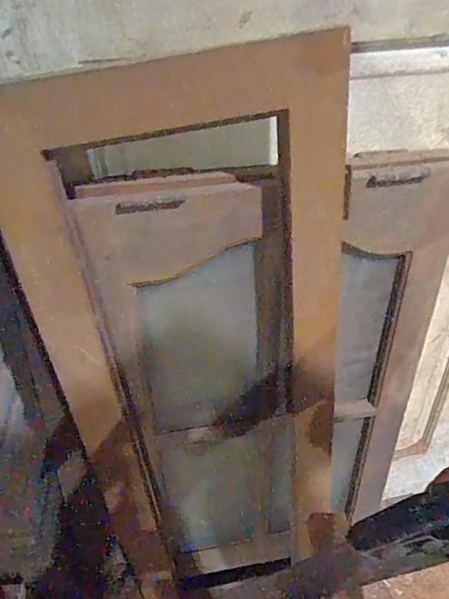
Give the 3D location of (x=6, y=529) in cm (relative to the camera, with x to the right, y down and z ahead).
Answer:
(-41.7, 43.9, 85.0)

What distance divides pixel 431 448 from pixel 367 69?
0.901m

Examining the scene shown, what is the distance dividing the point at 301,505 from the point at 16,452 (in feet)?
1.929

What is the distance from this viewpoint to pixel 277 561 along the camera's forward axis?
3.513 ft

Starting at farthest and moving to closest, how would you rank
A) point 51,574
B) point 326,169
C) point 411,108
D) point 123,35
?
point 51,574 > point 411,108 > point 326,169 > point 123,35

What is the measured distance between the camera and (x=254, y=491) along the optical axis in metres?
0.951

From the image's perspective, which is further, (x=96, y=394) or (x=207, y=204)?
(x=96, y=394)

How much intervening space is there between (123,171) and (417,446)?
0.962 meters

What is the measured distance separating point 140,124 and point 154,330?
0.301 m

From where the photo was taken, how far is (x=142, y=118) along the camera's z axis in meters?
0.538

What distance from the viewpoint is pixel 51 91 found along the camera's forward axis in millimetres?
496

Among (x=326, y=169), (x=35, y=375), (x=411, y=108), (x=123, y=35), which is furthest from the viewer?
(x=35, y=375)

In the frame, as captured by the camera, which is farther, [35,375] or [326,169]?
[35,375]

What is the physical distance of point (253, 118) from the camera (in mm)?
568

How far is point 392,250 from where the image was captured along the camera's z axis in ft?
2.421

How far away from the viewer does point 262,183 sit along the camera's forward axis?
0.641 metres

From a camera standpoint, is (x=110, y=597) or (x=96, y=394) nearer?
(x=96, y=394)

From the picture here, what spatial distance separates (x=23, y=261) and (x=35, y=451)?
444mm

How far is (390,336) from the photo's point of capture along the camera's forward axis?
844 mm

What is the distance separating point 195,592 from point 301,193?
3.030ft

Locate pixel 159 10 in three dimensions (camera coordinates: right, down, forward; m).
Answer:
(-0.074, -0.325, 0.563)

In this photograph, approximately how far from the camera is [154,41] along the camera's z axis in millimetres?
590

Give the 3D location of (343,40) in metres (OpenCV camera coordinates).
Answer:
(0.129, -0.280, 0.546)
